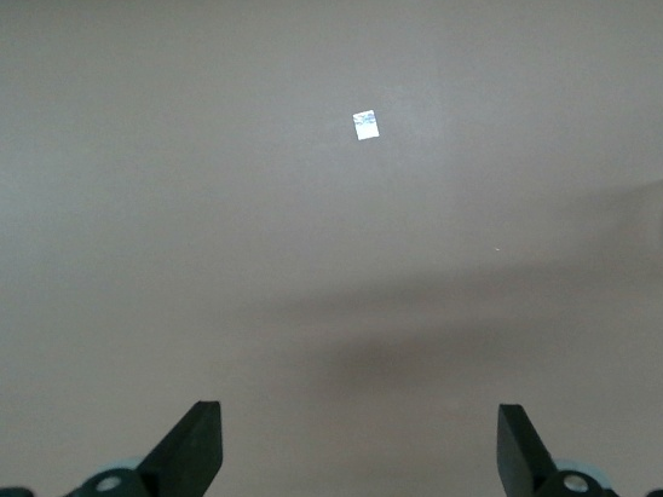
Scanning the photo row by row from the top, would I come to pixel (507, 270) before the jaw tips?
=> Yes.
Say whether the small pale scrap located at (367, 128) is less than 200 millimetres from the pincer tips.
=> No.
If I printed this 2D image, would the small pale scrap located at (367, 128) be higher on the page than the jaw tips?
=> Yes.
